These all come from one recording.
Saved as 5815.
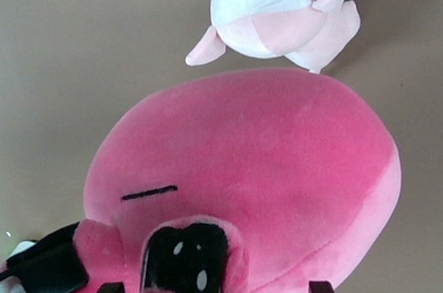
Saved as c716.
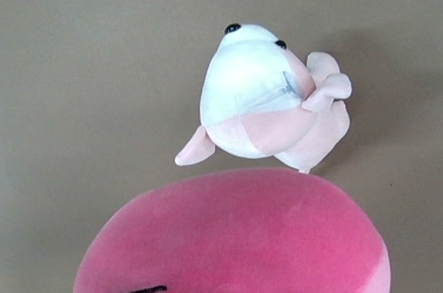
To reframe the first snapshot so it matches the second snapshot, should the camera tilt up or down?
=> Up.
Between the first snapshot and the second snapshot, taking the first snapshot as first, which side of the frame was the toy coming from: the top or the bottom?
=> The top.
